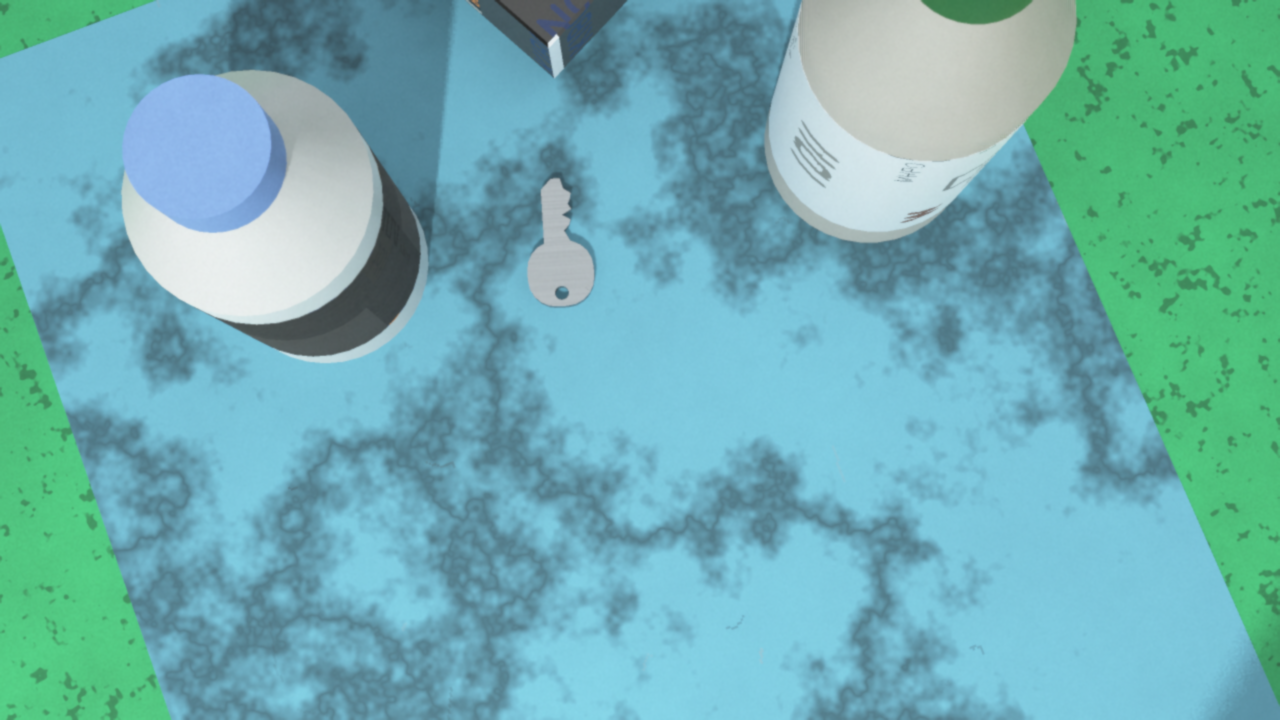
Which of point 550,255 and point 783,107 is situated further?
point 550,255

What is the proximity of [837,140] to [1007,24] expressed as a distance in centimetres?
5.8

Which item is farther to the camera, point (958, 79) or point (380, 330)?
point (380, 330)

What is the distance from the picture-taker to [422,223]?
0.413 metres

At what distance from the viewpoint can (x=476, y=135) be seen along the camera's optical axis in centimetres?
41.6

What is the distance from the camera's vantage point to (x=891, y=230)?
0.397 meters

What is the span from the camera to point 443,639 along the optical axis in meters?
0.398

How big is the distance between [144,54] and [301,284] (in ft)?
0.464

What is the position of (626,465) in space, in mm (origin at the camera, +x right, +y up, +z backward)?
(-4, -30, -404)

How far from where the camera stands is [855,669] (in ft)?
1.302

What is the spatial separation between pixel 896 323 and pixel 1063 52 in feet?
0.383

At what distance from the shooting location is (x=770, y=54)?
419mm

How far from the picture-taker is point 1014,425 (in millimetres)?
405

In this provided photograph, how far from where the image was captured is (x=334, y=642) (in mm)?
398

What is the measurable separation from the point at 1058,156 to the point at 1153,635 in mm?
138

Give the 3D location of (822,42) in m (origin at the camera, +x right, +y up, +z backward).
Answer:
(0.039, 0.068, -0.309)
